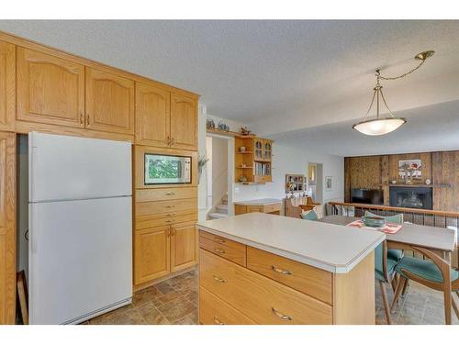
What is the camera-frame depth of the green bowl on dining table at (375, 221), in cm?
247.1
